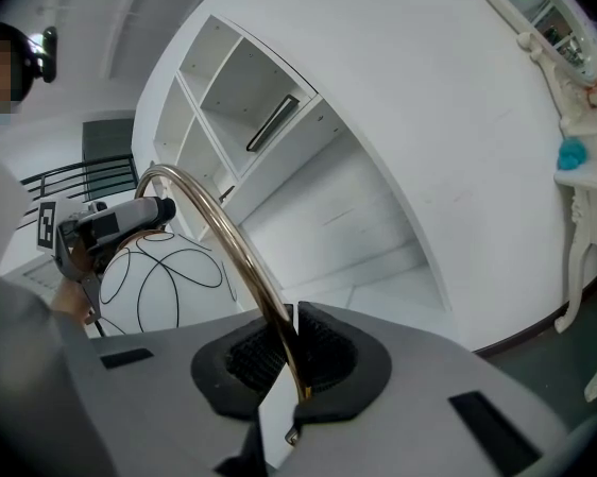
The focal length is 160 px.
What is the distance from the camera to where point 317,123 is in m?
0.31

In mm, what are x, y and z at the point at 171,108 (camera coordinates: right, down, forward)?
(-621, -610, 507)

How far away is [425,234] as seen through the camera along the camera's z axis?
0.792 feet

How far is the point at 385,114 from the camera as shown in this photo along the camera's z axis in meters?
0.22

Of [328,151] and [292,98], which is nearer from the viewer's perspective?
[292,98]

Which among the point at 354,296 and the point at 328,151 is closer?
the point at 328,151

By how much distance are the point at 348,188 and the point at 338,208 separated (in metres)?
0.08

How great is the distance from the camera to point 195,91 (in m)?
0.38

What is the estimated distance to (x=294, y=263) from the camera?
2.463ft

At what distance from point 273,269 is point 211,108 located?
2.474 ft

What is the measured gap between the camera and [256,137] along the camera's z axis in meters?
0.31

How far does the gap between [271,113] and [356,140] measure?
0.35 metres

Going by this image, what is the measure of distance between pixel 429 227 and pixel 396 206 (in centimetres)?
22.4

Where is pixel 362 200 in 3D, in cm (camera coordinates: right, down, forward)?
(21.5, -12.5, 50.3)

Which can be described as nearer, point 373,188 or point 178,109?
point 373,188

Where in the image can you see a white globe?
(155,286)

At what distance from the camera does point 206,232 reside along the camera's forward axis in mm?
592

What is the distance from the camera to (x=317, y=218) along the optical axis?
609 mm
